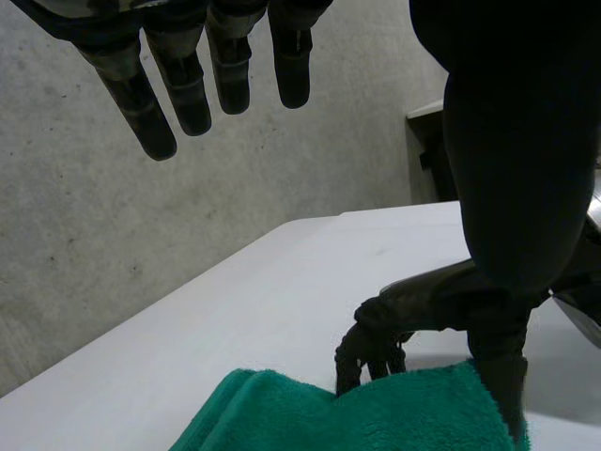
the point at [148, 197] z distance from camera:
70.9 cm
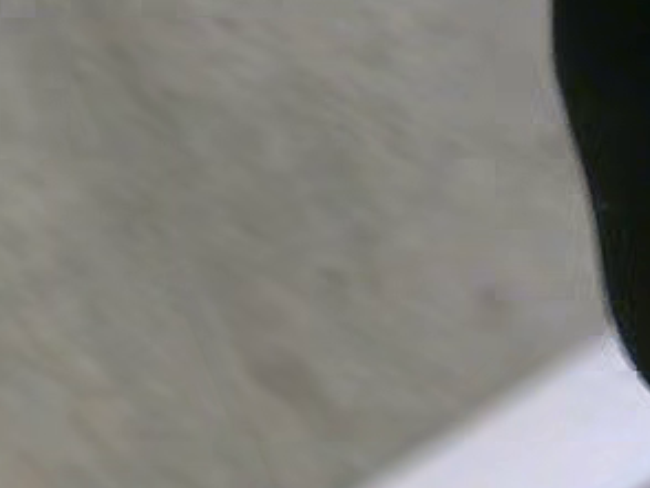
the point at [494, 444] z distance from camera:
62.6 cm
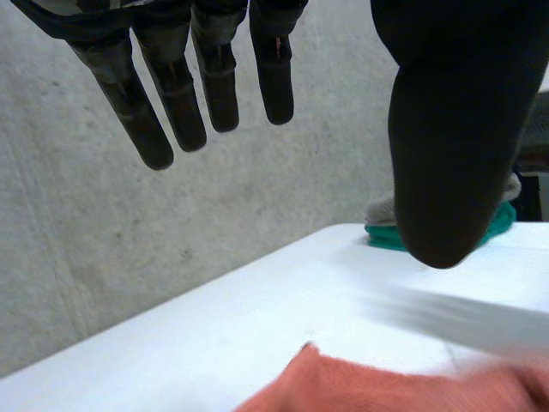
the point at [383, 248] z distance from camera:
64.1 cm
